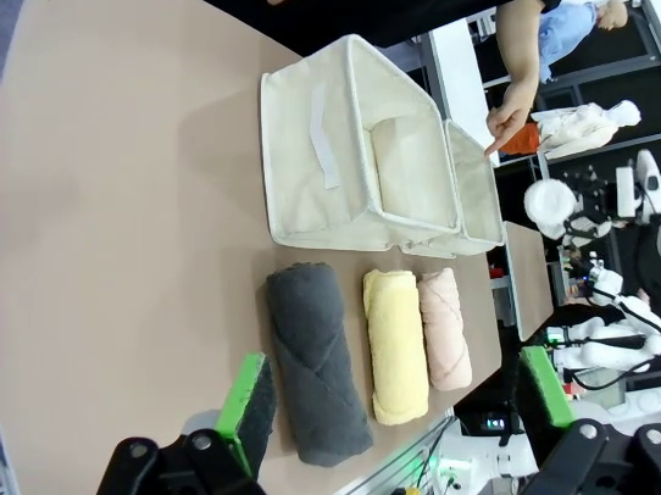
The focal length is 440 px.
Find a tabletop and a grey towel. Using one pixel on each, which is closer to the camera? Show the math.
Tabletop: pixel (135, 245), depth ≈ 32.7 cm
Grey towel: pixel (315, 366), depth ≈ 41.5 cm
Compare the depths: 32.7 < 41.5
Closer: tabletop
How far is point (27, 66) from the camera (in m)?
0.244
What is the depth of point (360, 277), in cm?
63.0
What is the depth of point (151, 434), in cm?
29.9
